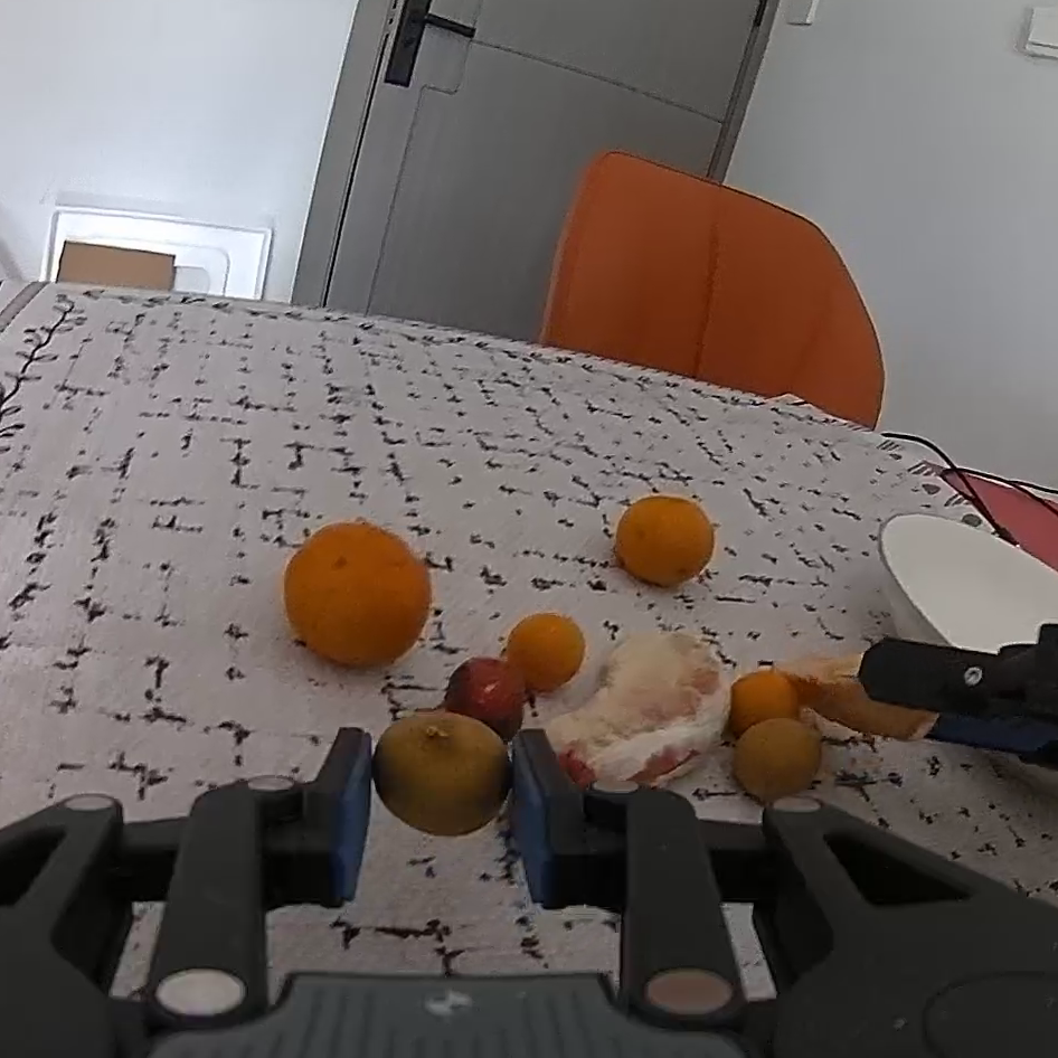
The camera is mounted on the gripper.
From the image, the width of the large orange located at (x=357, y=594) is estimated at 42 mm.
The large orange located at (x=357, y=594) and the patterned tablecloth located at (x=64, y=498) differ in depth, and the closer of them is the large orange.
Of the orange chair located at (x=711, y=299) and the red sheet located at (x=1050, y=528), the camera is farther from the orange chair.
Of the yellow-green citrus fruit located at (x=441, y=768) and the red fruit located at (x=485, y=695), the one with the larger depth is the red fruit.
